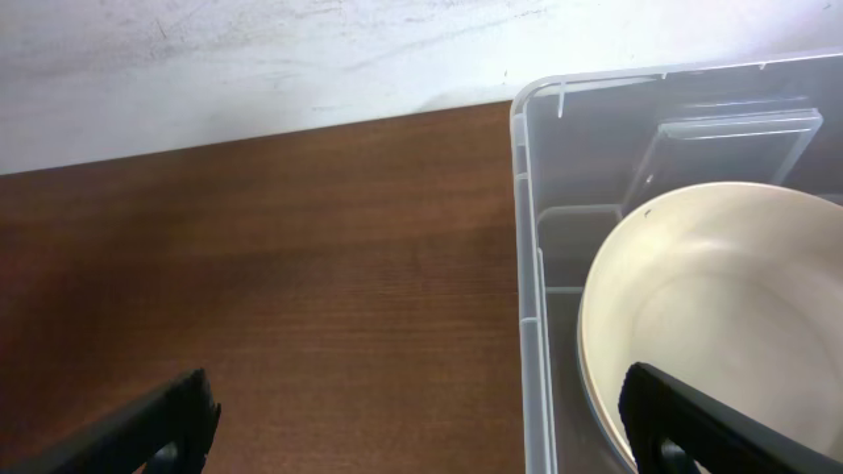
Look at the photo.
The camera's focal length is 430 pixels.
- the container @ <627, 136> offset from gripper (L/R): 14 cm to the right
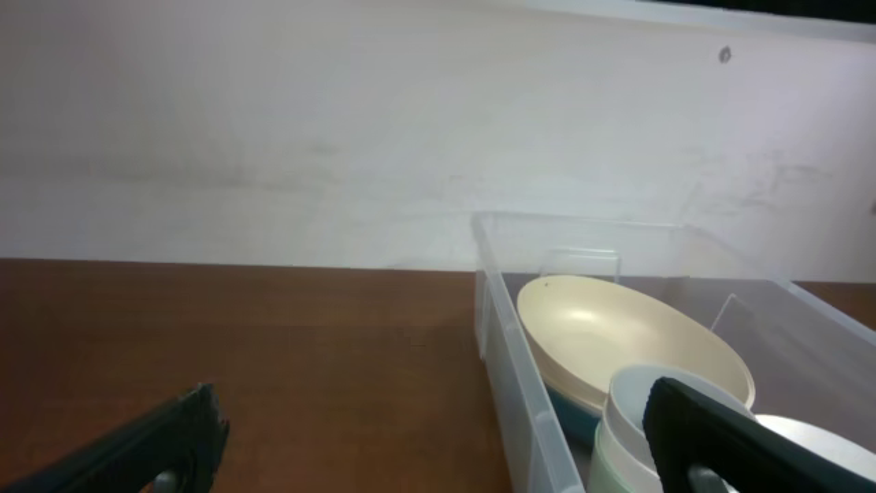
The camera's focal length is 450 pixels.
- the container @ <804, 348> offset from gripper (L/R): 31 cm to the right
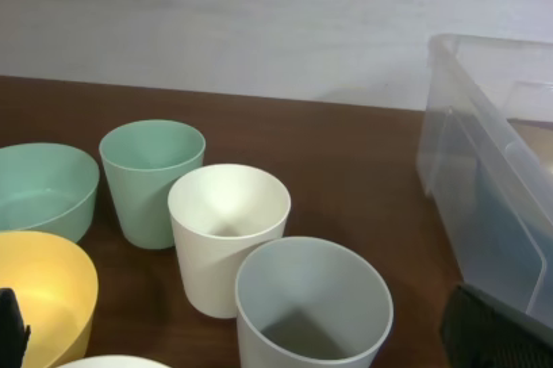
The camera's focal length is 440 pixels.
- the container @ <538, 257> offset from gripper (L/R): 15 cm to the right
